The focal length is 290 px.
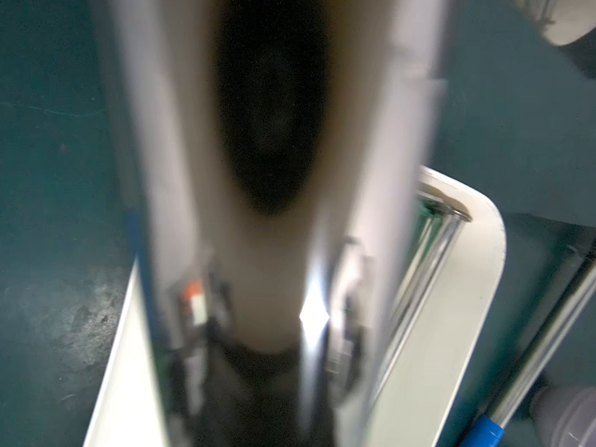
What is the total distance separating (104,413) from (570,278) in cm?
54.6

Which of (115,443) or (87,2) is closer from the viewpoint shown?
(87,2)

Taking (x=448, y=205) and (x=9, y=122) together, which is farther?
(x=448, y=205)

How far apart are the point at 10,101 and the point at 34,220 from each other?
2.63 inches

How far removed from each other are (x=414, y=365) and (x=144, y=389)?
22.4 cm

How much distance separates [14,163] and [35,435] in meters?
0.179

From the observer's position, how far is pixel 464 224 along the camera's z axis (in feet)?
0.779

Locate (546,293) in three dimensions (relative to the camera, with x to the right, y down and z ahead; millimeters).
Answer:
(308, 83, 407)

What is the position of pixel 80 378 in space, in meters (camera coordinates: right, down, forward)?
(-0.157, 0.105, 0.185)

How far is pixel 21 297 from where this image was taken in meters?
0.162

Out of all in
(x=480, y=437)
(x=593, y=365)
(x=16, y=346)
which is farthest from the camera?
(x=593, y=365)

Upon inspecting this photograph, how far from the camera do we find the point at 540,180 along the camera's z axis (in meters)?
0.361

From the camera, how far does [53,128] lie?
15.6 centimetres

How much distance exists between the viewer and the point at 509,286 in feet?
1.221

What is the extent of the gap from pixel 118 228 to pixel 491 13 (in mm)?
362

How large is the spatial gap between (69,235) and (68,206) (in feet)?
0.058

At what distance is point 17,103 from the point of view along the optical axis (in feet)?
0.483

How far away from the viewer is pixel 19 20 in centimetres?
14.2

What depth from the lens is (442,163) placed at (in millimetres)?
294

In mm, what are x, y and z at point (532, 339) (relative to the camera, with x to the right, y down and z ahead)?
(292, 138, 404)

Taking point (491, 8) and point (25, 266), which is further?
point (491, 8)

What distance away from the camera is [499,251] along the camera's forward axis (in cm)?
23.1

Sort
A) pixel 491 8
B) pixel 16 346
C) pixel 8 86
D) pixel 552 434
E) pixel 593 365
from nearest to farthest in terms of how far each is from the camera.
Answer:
1. pixel 8 86
2. pixel 16 346
3. pixel 491 8
4. pixel 552 434
5. pixel 593 365
